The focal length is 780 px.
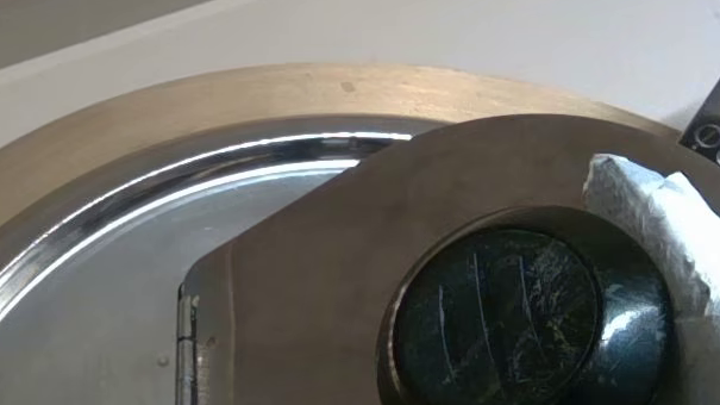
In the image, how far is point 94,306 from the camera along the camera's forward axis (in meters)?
0.182

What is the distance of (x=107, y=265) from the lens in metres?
0.190

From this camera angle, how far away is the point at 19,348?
17.2cm

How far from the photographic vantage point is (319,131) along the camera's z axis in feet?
0.727

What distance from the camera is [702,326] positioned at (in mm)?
118

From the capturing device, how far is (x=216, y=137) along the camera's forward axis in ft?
0.703

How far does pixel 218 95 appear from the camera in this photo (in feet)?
0.740

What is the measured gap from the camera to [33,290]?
181 mm

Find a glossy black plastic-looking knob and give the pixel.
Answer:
(513,349)
